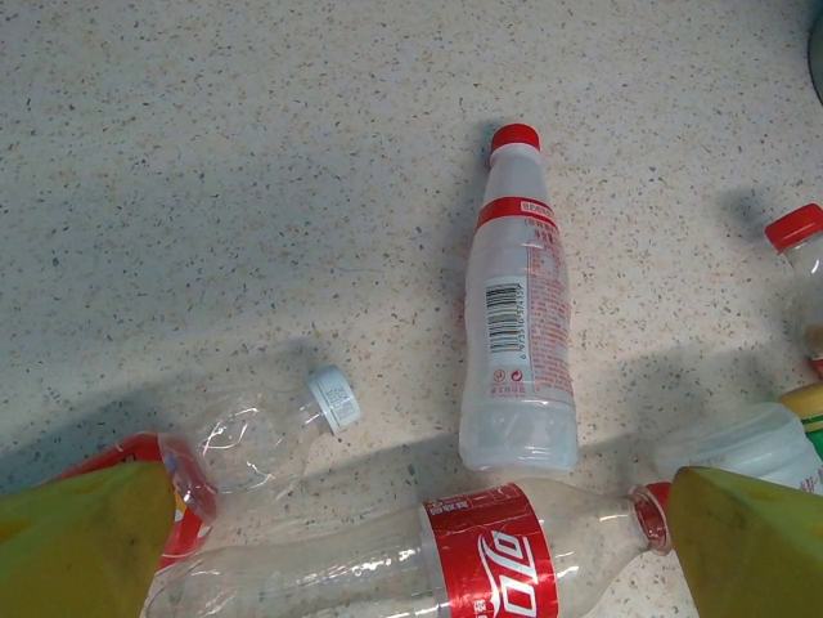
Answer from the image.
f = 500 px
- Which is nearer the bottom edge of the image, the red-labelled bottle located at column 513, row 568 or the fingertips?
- the red-labelled bottle located at column 513, row 568
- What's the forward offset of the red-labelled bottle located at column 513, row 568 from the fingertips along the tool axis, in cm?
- 6.4 centimetres
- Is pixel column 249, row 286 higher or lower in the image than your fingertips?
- higher
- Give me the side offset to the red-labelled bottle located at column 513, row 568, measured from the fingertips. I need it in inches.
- right 1.5 inches
